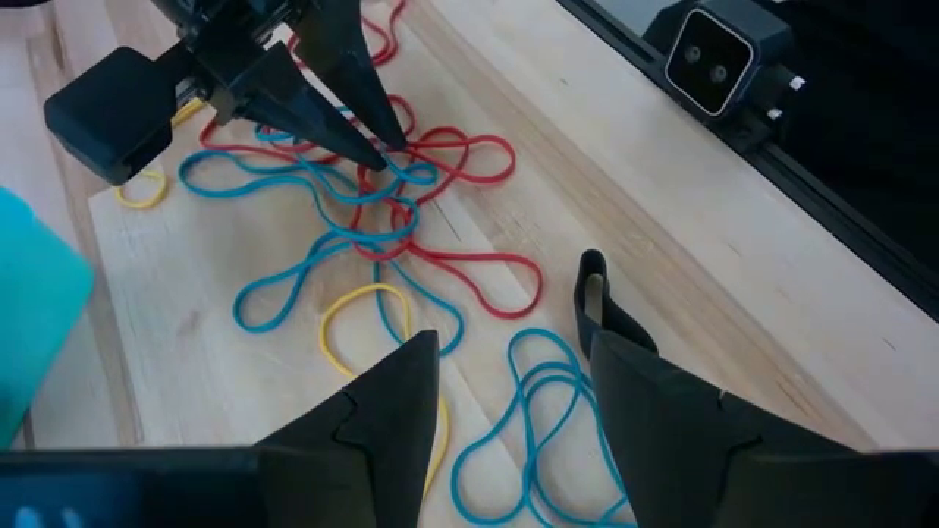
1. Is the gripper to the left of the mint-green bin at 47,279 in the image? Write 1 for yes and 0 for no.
0
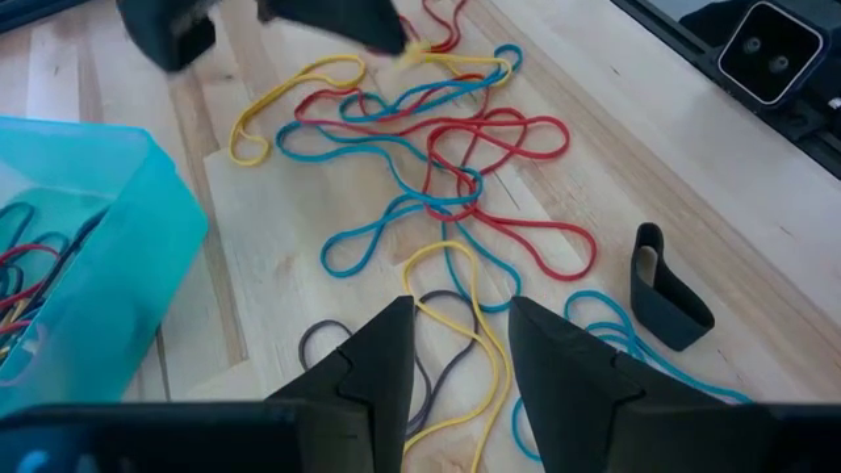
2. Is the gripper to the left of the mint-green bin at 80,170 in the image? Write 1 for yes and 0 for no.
0
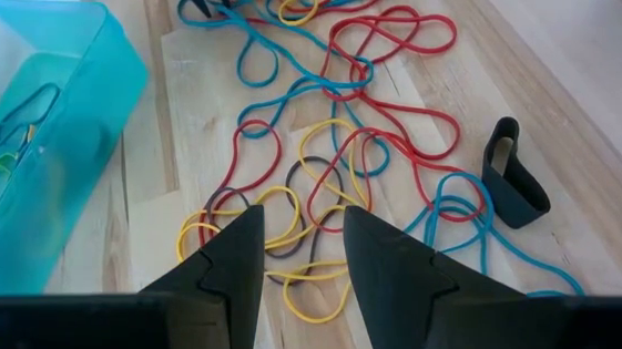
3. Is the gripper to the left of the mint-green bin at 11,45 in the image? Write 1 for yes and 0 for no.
0
